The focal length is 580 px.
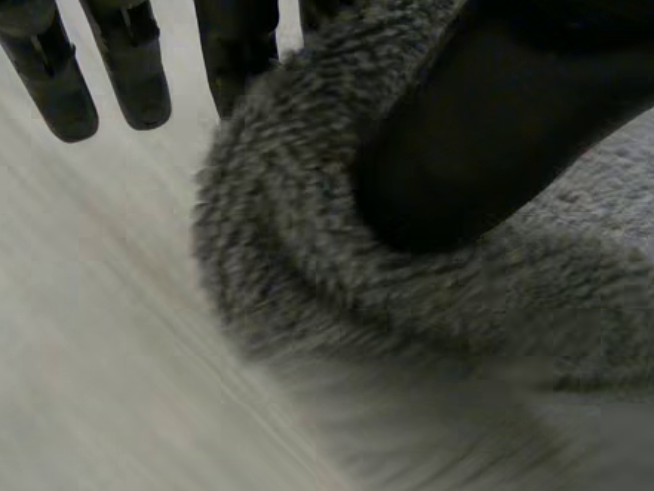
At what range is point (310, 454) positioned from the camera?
1.904 ft

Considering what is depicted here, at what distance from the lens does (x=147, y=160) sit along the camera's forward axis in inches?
25.39

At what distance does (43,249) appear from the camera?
1.859ft

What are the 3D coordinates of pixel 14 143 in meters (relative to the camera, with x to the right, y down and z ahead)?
(-0.322, -0.105, 0.599)

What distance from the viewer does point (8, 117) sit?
1.995ft

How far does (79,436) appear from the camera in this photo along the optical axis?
51.0cm

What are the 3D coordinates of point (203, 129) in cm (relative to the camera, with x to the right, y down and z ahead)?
(-14.4, -13.4, 68.9)

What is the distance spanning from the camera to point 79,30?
677mm

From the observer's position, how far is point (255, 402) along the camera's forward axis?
1.908 feet

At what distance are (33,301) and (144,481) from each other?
0.20m

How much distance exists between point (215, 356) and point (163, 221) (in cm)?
15.6

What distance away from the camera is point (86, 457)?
19.90 inches

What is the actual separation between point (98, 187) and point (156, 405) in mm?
237

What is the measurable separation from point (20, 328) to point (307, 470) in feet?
1.01

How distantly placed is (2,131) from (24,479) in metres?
0.35

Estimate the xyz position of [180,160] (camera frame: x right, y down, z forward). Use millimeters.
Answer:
(-165, -94, 659)

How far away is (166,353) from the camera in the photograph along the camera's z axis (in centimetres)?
56.9
